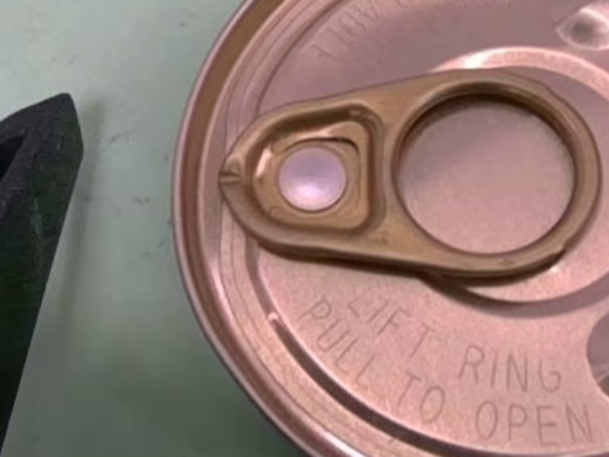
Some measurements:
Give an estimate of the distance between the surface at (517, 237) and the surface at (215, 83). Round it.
Roughly 3 cm in a straight line.
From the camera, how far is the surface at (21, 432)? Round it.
Approximately 12 cm.
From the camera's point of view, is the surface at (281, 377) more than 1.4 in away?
yes
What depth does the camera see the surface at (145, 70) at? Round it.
Maybe 14 cm.
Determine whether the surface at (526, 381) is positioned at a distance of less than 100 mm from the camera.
yes
